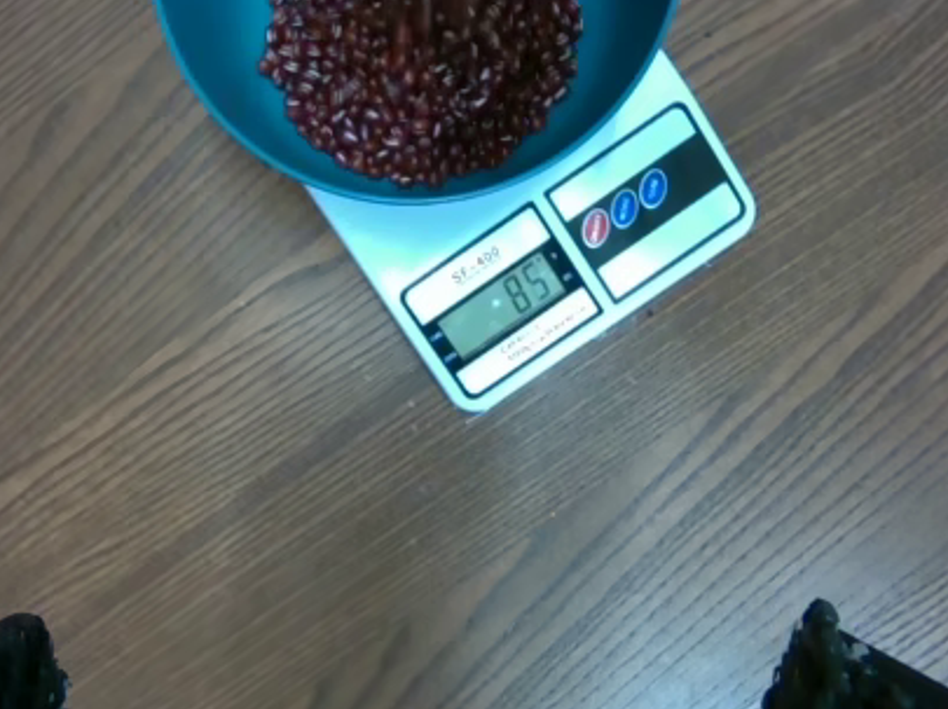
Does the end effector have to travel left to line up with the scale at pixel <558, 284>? No
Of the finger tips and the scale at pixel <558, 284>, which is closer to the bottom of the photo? The finger tips
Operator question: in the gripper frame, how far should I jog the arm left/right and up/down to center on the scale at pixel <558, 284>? 2.1 in right / 1.1 in down
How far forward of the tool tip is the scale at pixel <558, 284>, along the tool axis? 9.3 in
